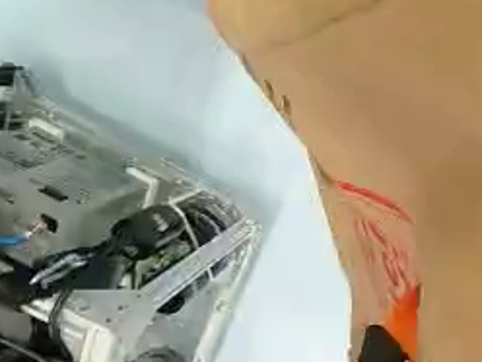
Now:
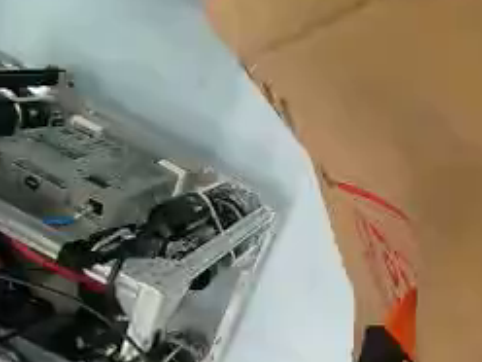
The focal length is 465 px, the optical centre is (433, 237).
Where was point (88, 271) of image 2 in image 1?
[27, 307]
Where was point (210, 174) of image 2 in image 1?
[185, 183]
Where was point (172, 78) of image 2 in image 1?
[144, 77]
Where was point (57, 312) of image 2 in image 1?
[5, 345]
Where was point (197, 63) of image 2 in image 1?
[171, 60]
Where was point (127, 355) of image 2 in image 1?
out of view
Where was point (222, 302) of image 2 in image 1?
[200, 323]
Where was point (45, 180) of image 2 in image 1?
out of view
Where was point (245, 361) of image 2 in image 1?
out of view
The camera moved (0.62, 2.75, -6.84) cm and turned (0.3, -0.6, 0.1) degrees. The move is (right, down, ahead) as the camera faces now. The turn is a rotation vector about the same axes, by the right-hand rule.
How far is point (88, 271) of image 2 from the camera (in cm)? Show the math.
Match in image 1: (27, 307)
Lens distortion: too large to triangulate
Estimated depth ≈ 46.4 cm
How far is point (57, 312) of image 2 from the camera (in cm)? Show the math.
Match in image 1: (5, 345)
Lens distortion: too large to triangulate
Estimated depth ≈ 51.2 cm
